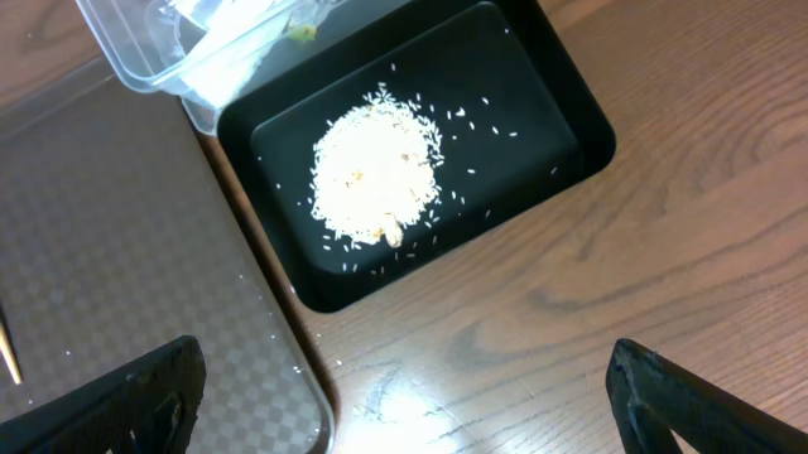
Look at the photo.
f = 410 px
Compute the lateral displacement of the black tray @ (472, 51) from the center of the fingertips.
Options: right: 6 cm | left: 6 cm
right: 6 cm
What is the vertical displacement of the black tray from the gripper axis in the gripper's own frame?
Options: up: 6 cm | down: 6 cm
up: 6 cm
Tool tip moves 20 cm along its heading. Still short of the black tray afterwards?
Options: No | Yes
Yes
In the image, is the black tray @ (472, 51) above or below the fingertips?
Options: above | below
above
